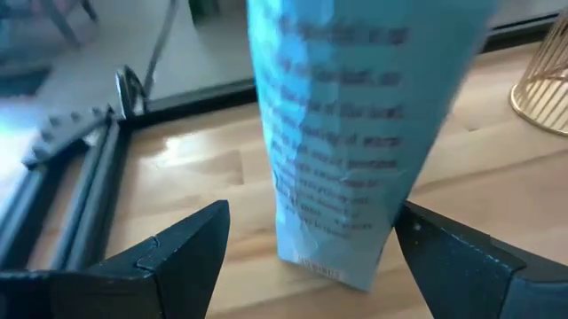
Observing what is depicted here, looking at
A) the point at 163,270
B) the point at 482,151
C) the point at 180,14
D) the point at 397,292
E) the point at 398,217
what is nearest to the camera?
the point at 163,270

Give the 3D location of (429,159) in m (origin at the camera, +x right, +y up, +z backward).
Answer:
(0.108, 0.002, -0.215)

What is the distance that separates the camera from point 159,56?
7.216 feet

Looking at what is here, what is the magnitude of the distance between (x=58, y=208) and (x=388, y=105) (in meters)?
0.270

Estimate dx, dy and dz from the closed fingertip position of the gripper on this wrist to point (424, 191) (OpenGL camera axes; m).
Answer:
(0.086, -0.001, -0.089)

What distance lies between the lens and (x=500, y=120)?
231mm

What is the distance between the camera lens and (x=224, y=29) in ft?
7.754

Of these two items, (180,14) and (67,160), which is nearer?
(67,160)

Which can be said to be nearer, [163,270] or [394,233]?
[163,270]

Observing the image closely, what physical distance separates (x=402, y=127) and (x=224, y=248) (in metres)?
0.070

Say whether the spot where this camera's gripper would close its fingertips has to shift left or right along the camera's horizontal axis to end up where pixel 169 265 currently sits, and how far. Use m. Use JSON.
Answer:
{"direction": "left", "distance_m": 0.036}

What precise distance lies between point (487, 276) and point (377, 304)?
0.108 metres

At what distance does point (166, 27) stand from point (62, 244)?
9.265ft

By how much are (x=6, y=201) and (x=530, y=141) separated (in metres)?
0.405

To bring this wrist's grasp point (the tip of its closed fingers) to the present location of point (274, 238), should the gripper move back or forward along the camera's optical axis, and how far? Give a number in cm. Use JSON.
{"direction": "forward", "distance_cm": 8.1}

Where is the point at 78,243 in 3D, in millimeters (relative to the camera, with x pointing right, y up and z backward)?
(-139, -54, -190)

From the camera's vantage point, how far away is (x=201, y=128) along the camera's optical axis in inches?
10.81

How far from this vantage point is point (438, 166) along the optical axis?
0.211 meters

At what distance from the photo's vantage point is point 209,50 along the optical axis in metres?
2.164

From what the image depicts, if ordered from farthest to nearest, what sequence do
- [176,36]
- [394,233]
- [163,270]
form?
[176,36] > [394,233] > [163,270]

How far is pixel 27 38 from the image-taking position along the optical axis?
9.182 ft

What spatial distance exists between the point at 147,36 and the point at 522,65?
9.078 ft

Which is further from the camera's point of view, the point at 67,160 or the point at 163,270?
the point at 67,160

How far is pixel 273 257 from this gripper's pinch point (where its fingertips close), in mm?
86

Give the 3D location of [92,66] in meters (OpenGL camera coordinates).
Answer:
(-1.527, 0.760, -2.242)

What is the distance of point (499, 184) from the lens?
0.638 feet

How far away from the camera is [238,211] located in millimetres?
209
